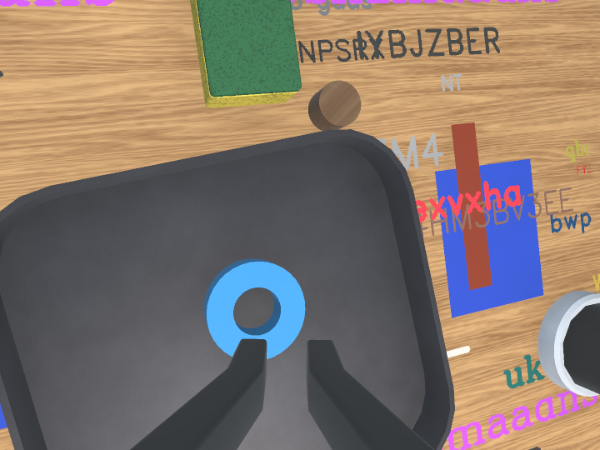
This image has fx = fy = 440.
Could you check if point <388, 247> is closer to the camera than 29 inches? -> yes
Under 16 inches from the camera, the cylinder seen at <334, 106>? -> yes
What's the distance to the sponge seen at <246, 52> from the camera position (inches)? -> 10.7
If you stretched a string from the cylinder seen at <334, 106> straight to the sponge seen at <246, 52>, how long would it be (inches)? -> 2.7
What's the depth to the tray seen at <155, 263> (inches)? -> 11.5
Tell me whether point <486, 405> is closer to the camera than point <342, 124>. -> no
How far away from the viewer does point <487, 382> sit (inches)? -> 14.8
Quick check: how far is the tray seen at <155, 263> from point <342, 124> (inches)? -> 6.2
